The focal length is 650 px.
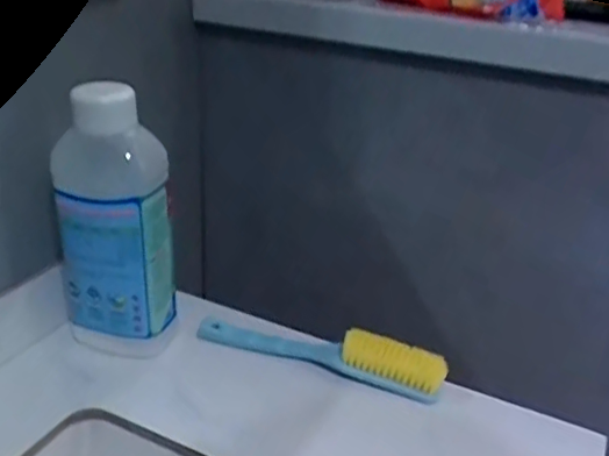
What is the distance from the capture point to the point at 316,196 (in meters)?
0.77

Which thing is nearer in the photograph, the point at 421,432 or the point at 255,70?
the point at 421,432

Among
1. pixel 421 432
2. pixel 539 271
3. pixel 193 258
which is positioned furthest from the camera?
pixel 193 258

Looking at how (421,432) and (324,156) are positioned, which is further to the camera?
(324,156)

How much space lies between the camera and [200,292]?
0.87m

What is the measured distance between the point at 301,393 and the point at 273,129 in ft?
1.07

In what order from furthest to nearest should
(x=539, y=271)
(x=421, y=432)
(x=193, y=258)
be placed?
1. (x=193, y=258)
2. (x=539, y=271)
3. (x=421, y=432)

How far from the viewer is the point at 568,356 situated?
30.72 inches

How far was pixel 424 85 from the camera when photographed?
0.67m

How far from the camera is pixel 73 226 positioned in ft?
1.76

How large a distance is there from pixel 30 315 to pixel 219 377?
18.2cm

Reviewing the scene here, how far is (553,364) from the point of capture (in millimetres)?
788

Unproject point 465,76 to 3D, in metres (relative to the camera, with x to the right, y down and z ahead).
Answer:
(0.154, -0.145, 0.621)

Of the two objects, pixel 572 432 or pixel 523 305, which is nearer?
pixel 572 432

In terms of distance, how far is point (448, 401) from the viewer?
553mm

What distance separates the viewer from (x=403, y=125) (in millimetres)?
702

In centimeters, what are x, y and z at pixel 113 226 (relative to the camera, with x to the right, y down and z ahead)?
(-15.6, -0.1, 52.7)

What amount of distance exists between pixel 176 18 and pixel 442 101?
30.1cm

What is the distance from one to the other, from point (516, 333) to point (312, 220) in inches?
10.98

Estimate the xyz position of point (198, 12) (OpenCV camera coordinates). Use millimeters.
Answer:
(-115, -234, 702)

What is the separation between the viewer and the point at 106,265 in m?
0.54

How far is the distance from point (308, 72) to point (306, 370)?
12.82 inches

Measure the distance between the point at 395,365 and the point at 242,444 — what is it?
0.15 m
